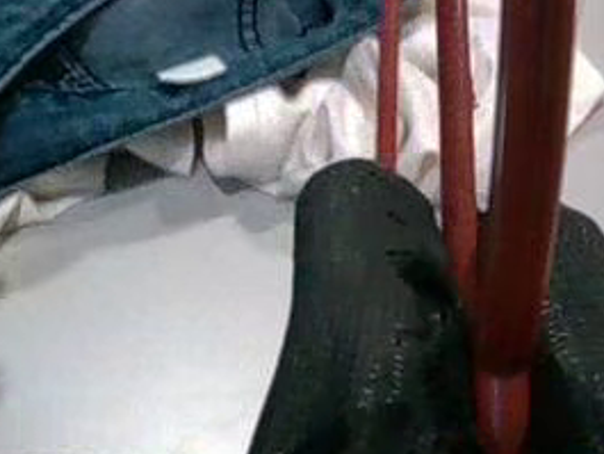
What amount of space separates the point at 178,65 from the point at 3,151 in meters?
0.069

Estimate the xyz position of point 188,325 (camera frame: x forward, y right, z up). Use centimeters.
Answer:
(27.2, -3.2, -2.8)

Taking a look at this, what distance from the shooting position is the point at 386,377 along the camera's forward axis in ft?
0.202

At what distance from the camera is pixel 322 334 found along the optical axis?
0.066 m

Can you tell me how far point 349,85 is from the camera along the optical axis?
12.28 inches

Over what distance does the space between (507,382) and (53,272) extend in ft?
0.827

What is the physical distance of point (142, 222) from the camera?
0.313 m

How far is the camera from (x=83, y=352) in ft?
0.883

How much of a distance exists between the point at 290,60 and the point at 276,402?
0.265 metres

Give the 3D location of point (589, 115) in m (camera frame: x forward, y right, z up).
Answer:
(0.326, 0.105, 0.041)

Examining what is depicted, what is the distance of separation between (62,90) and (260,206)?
77mm

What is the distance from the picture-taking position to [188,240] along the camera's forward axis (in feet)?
0.991

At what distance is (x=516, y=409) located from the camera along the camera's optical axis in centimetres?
6.4

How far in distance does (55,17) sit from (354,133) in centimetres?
10.9

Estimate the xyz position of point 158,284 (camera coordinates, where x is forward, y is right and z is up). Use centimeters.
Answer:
(28.7, -4.3, -1.7)

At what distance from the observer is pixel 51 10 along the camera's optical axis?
0.312 metres

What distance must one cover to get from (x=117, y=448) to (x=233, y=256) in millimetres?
74

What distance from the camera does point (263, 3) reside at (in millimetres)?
355
